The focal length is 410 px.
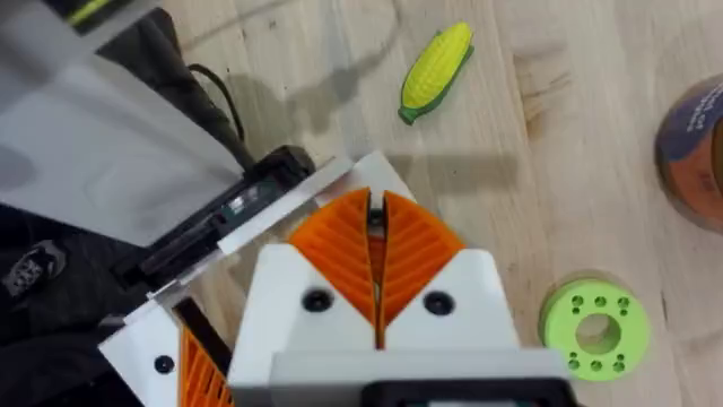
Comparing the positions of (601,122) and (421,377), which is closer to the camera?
(421,377)

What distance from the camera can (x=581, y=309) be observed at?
1.173 feet

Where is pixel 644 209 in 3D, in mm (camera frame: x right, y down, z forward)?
(247, 11, 367)

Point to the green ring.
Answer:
(597, 328)

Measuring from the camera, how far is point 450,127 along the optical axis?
36.8 centimetres

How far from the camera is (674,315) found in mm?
375

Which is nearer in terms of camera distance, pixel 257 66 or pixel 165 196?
pixel 165 196

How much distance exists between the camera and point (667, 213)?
36.6 cm

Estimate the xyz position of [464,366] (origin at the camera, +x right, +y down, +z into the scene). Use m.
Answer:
(0.026, 0.045, 0.109)

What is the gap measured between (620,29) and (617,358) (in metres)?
0.286

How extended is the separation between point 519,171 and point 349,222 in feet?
0.794

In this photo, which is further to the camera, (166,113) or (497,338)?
(166,113)

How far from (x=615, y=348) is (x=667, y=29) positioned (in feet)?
0.913

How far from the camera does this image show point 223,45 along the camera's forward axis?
0.369 m

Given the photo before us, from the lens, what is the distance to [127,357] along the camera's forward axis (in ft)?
0.690

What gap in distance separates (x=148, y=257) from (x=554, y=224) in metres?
0.325

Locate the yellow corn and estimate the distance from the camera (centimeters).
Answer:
[436, 68], 33.3 centimeters

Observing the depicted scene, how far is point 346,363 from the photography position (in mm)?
110

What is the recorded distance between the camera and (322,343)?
124 millimetres
